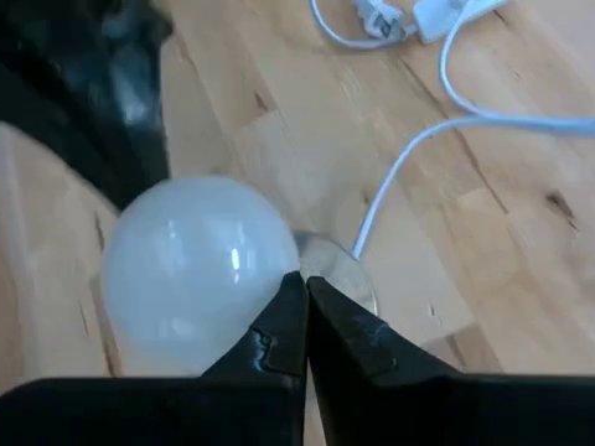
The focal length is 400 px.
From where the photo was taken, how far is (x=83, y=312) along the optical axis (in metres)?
0.270

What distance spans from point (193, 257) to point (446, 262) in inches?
6.61

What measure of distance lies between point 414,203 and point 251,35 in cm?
18.1

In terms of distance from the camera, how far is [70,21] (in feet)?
0.370

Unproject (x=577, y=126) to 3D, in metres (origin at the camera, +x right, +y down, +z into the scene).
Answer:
(0.159, -0.055, 0.240)

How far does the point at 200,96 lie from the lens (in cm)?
30.2

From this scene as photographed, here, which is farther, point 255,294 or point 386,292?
point 386,292

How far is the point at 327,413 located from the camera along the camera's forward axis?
8.2 centimetres

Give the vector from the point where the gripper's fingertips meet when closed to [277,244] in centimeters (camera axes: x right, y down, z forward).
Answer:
(-0.8, -1.3, 0.7)

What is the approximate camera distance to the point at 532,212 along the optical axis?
0.232m

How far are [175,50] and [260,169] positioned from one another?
13.7 centimetres

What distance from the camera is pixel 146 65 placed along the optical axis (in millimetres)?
144

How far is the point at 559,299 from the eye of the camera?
0.217 m

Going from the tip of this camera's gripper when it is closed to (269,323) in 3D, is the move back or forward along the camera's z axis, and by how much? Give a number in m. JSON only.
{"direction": "back", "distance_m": 0.034}

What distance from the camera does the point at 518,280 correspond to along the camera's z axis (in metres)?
0.223

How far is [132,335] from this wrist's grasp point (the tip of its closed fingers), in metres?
0.052

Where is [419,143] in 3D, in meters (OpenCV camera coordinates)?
(0.075, -0.050, 0.256)

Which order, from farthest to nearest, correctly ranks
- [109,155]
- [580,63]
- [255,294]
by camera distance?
1. [580,63]
2. [109,155]
3. [255,294]

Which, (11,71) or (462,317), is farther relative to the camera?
(462,317)

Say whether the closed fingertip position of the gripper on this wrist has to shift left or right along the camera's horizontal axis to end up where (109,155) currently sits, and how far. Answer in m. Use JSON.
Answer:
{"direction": "left", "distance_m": 0.065}

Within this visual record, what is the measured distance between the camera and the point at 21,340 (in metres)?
0.274

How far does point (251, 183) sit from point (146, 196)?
0.501 feet

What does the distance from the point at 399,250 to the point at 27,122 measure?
19.4 cm

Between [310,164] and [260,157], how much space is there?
0.116 ft

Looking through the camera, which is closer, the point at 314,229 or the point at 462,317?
the point at 462,317

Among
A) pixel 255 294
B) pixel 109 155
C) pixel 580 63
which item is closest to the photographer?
pixel 255 294

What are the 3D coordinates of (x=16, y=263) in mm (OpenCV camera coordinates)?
(-218, 31, 294)
